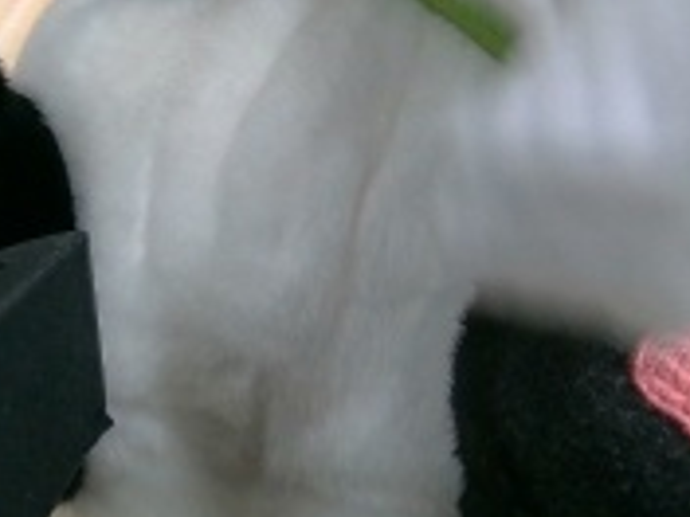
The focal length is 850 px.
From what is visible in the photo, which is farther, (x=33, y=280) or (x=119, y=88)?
(x=119, y=88)

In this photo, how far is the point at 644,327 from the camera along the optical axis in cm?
7.7

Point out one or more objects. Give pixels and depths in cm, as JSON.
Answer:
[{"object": "black-and-white plush panda", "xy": [346, 334], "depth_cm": 9.5}]

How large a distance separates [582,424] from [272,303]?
3.5 cm

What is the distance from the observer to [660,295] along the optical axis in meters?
0.076

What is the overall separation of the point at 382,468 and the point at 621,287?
0.118 ft

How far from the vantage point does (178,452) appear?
0.316 ft

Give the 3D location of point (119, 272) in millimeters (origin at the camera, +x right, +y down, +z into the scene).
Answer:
(-26, 1, 100)

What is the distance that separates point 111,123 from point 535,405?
0.200 ft

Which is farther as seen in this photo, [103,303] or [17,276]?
[103,303]

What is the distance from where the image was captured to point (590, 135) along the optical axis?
72 mm

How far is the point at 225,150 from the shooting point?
0.096 metres

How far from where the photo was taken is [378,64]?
0.321 feet

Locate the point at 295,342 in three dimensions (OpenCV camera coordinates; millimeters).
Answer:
(-5, 9, 97)

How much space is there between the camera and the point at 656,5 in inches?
2.67

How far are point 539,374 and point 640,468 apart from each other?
0.012 m

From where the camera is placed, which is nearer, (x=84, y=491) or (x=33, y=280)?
(x=33, y=280)

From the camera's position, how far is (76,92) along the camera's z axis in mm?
110
